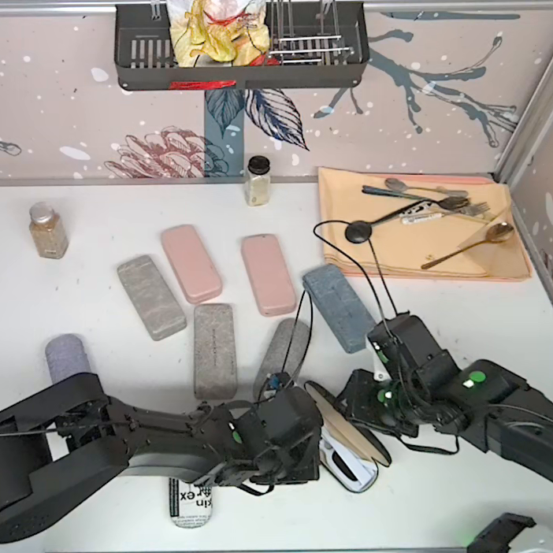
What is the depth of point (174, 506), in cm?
79.3
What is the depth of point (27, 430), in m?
0.50
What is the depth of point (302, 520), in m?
0.80
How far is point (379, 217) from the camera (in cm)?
115.3
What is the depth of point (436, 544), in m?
0.79
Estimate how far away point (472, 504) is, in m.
0.82
